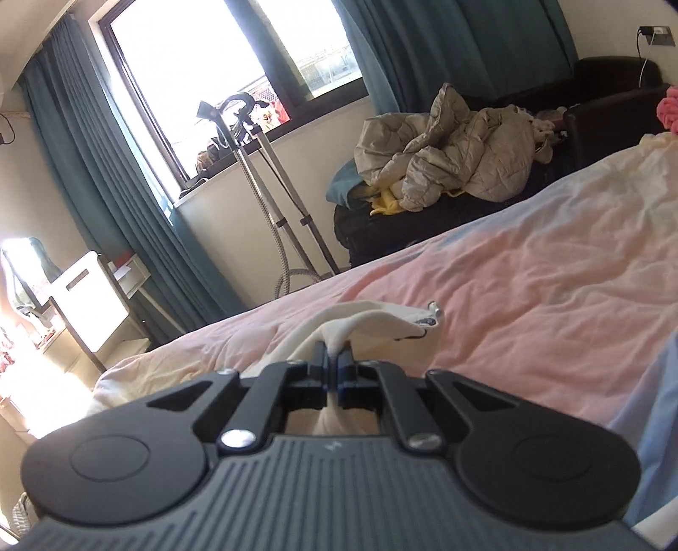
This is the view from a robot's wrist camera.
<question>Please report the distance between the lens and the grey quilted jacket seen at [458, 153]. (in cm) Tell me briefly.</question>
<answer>About 90.4 centimetres.</answer>
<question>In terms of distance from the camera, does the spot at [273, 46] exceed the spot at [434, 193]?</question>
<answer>yes</answer>
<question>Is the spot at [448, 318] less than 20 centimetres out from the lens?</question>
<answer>no</answer>
